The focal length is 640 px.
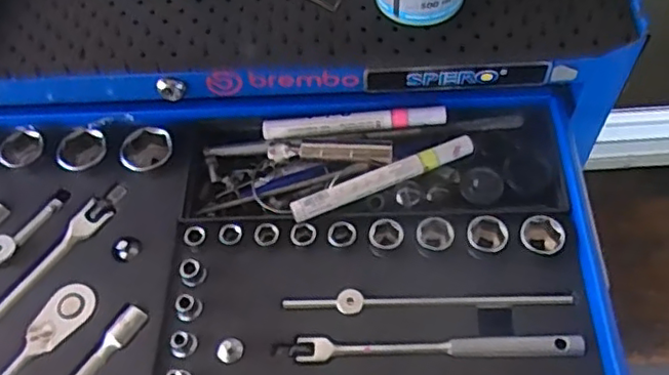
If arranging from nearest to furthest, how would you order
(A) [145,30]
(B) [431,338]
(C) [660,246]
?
(B) [431,338]
(A) [145,30]
(C) [660,246]

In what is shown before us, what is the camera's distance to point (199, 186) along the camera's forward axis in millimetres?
495

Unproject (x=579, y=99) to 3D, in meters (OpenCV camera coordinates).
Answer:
(0.186, -0.067, 0.486)

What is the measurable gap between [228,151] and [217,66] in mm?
78

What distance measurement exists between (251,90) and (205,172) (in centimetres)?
7.8

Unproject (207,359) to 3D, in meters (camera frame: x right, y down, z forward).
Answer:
(-0.084, 0.114, 0.424)

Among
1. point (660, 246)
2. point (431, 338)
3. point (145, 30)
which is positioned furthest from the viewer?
point (660, 246)

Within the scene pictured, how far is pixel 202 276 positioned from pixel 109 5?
0.708 feet

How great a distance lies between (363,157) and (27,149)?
27.6 centimetres

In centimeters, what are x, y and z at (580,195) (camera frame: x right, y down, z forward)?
(17.6, 0.6, 45.7)

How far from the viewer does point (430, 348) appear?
418 mm

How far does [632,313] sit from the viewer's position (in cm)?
130.5

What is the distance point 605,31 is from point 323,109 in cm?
20.7

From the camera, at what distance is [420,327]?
42.5 centimetres

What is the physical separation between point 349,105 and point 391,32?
0.066 meters

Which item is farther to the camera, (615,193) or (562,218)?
(615,193)

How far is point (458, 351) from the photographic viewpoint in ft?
1.360

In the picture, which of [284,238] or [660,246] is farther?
[660,246]

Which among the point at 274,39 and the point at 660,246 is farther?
the point at 660,246

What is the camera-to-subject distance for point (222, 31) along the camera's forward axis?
1.505ft

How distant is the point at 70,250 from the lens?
47.1 centimetres

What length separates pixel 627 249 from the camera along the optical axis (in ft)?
4.495

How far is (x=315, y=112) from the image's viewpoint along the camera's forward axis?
0.496 m
